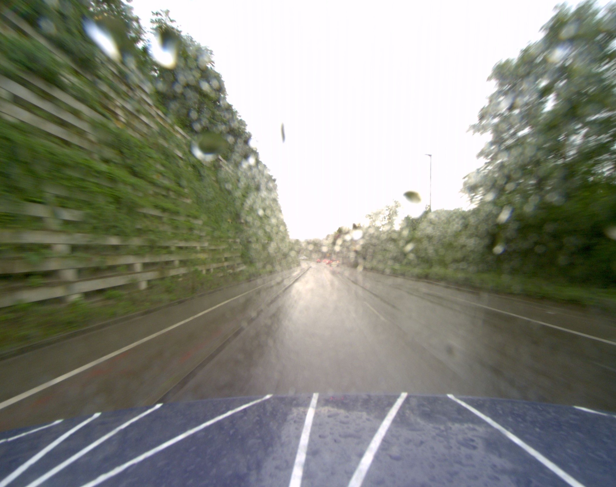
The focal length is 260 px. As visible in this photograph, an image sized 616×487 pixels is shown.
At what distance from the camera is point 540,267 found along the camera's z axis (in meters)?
9.56

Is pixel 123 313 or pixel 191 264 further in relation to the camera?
pixel 191 264

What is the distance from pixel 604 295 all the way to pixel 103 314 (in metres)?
13.3

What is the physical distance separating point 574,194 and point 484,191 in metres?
2.79

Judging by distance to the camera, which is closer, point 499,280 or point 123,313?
point 123,313

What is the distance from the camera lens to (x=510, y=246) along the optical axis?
10370 millimetres

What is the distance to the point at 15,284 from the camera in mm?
5453

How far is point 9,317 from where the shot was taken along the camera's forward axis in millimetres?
4780

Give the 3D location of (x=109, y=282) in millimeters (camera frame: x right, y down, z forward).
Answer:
(-5348, 1078, 7211)

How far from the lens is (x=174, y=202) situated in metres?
12.9

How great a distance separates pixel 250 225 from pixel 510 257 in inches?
803

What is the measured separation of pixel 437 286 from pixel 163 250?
41.0 ft

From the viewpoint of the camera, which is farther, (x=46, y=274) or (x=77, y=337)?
(x=46, y=274)

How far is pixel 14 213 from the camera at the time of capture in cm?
537

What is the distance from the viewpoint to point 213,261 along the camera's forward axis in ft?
52.7

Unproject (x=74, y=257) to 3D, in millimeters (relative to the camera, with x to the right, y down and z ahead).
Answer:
(-5870, 377, 6795)

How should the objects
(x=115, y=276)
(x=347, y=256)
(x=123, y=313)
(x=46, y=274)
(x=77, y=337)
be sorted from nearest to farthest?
1. (x=77, y=337)
2. (x=46, y=274)
3. (x=123, y=313)
4. (x=115, y=276)
5. (x=347, y=256)

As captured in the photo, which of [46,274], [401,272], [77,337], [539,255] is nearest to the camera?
[77,337]

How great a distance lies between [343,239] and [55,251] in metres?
56.8

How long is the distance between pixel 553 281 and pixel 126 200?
1376cm

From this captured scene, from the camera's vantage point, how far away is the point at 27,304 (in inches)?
204

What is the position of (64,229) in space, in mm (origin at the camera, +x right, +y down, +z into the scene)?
(-6035, -329, 6753)

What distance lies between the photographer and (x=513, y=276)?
10.2 metres
